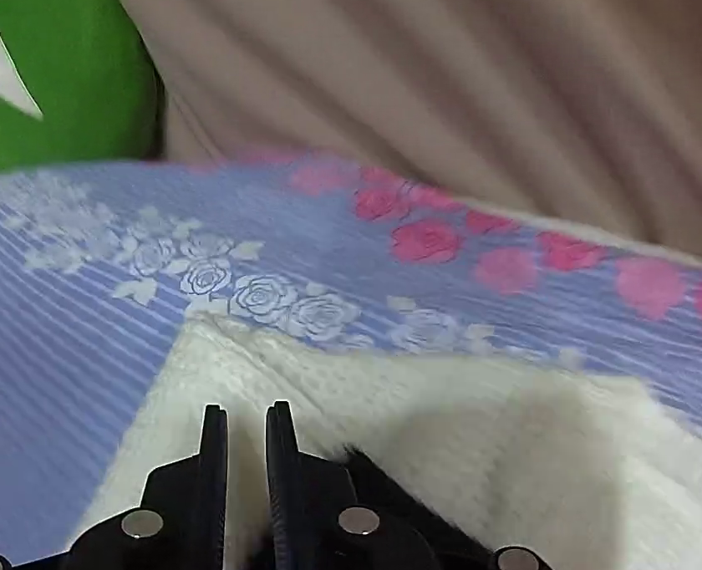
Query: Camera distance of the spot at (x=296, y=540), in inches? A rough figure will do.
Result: 3
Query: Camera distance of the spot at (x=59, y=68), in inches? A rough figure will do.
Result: 12
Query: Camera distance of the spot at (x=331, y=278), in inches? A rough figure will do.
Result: 8
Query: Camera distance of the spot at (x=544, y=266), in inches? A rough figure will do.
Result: 8
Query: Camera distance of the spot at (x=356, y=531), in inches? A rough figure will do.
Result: 3
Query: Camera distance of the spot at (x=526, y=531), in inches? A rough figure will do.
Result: 5
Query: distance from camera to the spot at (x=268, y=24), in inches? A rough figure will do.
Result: 9
